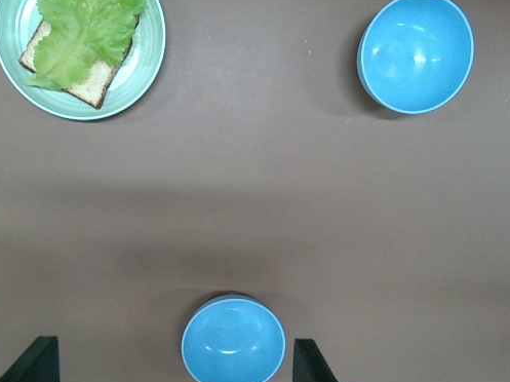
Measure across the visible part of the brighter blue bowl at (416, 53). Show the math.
Actual span ≈ 13.2 cm
Edge pixels: (377, 14), (456, 93)
Apparent span = √((456 − 377)² + (93 − 14)²) = 112 px
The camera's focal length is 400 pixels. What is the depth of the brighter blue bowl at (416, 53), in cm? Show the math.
Distance = focal length × actual span / apparent span = 400 × 13.2 / 112 = 47.1 cm
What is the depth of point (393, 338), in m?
0.580
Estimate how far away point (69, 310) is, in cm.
55.2
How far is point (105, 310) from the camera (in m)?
0.554
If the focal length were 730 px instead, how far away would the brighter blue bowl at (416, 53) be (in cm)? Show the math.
Distance = focal length × actual span / apparent span = 730 × 13.2 / 112 = 86.0 cm
